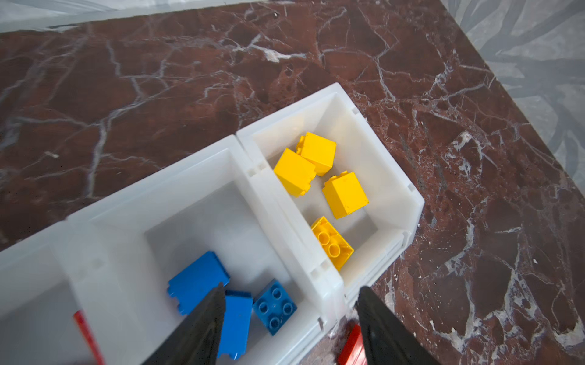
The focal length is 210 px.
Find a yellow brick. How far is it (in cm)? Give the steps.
Location: (315, 148)
Opposite edges: (296, 146), (333, 161)
Size in pixels = sqrt((333 - 296)**2 + (161 - 146)**2) = 40 px
Actual size ~ 4.5 cm
Depth = focal length * actual size / size in pixels = 210 * 4.5 / 40 = 23.6 cm
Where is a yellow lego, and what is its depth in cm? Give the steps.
Location: (344, 193)
Opposite edges: (327, 202), (360, 185)
Size in pixels = sqrt((360 - 327)**2 + (202 - 185)**2) = 37 px
Actual size ~ 4.2 cm
Depth = focal length * actual size / size in pixels = 210 * 4.2 / 37 = 23.8 cm
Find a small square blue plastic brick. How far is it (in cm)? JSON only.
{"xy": [275, 307], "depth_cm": 19.2}
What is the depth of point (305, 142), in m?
0.24
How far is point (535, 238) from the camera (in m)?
0.32
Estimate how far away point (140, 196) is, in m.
0.14
